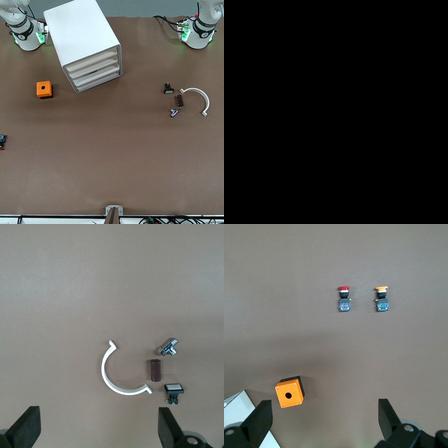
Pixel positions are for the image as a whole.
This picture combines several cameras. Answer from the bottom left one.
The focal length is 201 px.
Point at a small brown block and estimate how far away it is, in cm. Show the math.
Location: (155, 370)
Edge pixels: (155, 359), (155, 381)
Apparent size = 381 - 359 = 22 px
Actual size ≈ 6.6 cm
Distance from the camera = focal length * actual size / apparent size = 201 * 6.6 / 22 = 60.3 cm
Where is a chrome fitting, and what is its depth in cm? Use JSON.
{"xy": [168, 347], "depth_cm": 57.6}
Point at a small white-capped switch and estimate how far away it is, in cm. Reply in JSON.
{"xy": [173, 390], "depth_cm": 58.7}
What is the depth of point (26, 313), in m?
0.58
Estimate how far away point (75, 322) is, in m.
0.58
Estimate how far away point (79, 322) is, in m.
0.58
